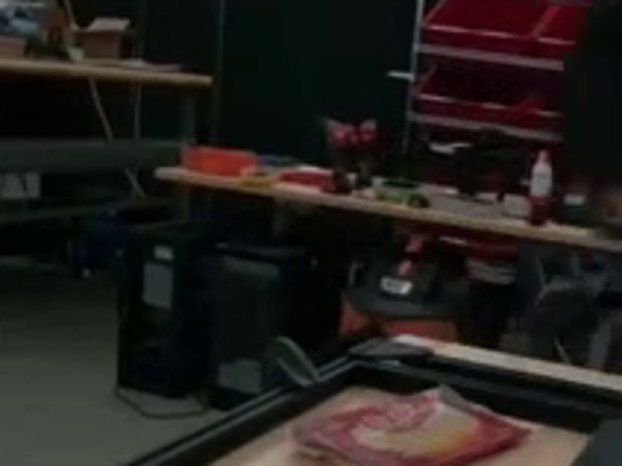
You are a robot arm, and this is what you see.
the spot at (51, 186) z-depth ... 445 centimetres.
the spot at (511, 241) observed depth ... 330 centimetres.
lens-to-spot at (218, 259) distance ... 339 centimetres.
